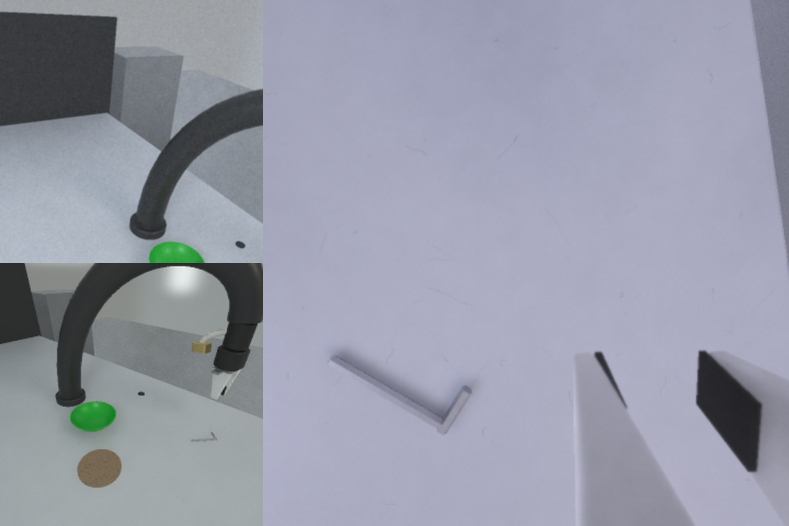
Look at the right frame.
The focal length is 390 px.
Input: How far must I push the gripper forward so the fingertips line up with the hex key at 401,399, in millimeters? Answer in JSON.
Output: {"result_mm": 64}
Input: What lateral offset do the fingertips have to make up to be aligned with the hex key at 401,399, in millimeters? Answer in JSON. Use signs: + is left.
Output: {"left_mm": 93}
